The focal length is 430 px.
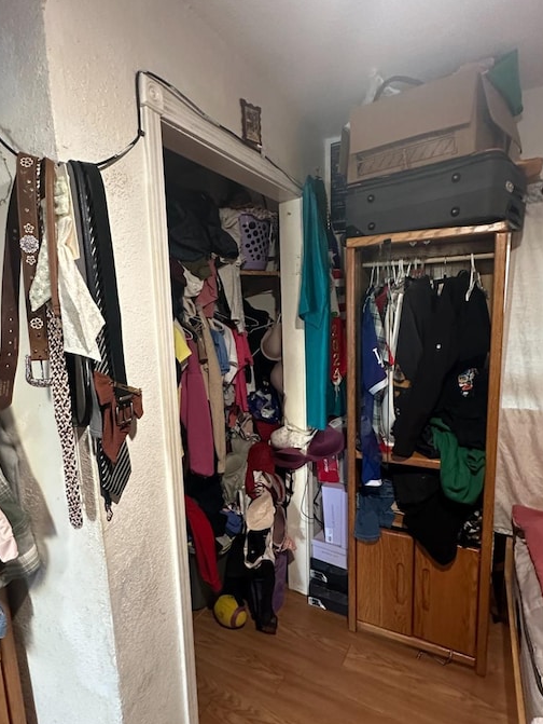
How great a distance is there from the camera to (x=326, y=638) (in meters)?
1.93

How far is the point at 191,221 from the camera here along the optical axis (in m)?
1.72

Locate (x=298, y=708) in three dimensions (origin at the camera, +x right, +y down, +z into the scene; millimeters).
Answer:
(104, 1303, 1590)

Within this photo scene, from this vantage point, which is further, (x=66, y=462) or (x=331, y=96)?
(x=331, y=96)

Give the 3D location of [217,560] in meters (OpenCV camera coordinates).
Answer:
(-0.26, 0.95, 2.04)

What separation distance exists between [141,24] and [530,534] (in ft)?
6.94

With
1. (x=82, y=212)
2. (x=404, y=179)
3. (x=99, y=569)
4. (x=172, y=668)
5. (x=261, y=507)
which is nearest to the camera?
(x=82, y=212)

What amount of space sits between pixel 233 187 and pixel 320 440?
130cm

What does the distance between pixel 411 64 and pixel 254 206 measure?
81 cm

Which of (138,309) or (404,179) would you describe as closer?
(138,309)

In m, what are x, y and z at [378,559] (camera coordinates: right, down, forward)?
(0.48, 0.88, 1.89)

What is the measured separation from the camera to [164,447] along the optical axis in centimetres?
119

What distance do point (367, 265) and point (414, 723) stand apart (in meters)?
1.77

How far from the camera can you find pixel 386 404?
1.80 meters

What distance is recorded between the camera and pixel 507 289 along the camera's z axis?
189cm

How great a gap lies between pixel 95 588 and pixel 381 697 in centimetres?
128

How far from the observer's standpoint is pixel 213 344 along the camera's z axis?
184cm

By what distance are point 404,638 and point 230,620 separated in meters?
0.79

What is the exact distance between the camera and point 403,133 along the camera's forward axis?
150 cm

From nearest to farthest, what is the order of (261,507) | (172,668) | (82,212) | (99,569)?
(82,212) < (99,569) < (172,668) < (261,507)

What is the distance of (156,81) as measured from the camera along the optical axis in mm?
1088

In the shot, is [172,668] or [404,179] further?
[404,179]

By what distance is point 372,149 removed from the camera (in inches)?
62.4
